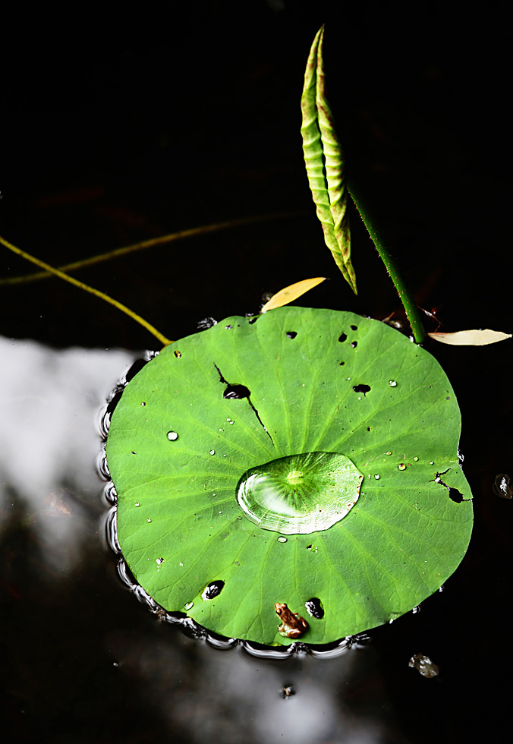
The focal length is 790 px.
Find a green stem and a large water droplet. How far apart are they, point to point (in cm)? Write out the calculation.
Green stem: pixel (391, 269), depth: about 50.3 cm
Large water droplet: pixel (299, 493), depth: about 49.3 cm
Difference in the image plane: about 15.3 cm
Depth difference = 50.3 - 49.3 = 1.0 cm
Distance = sqrt(difference in the image plane^2 + depth difference^2) = sqrt(15.3^2 + 1.0^2) = 15.3 cm
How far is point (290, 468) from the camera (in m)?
0.50
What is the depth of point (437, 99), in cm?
73.1
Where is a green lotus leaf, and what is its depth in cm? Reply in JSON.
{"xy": [285, 468], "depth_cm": 50.0}
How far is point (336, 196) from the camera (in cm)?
43.4
